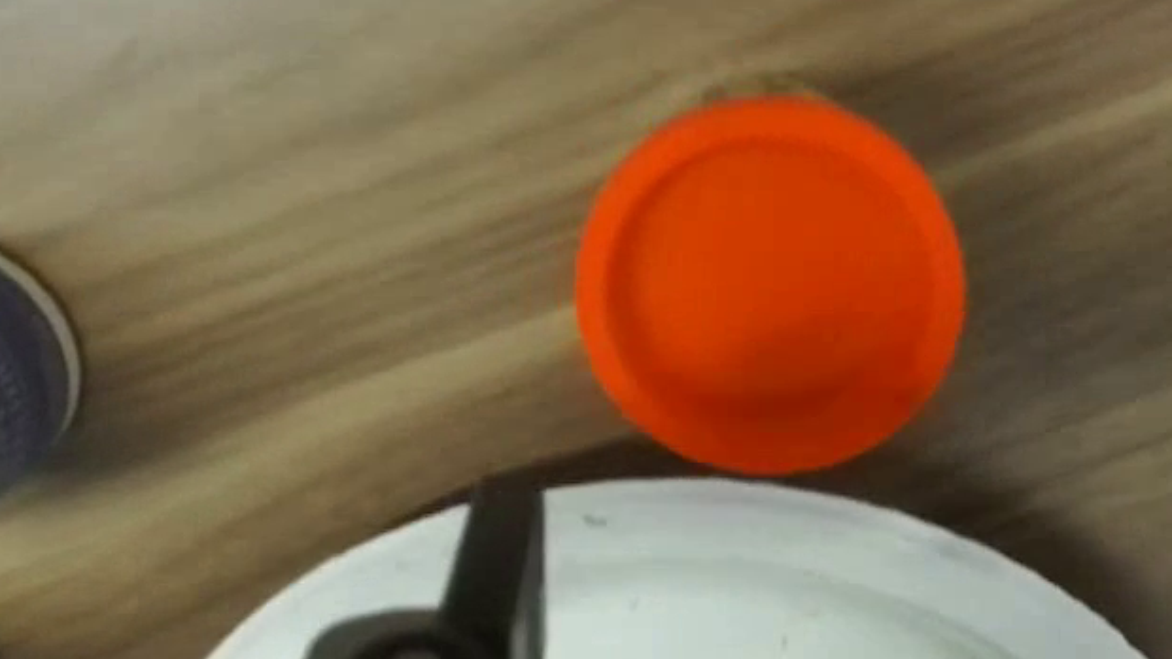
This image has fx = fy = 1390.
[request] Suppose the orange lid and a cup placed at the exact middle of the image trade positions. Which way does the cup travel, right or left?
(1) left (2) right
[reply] 2
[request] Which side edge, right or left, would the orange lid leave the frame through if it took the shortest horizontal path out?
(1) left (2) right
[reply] 2
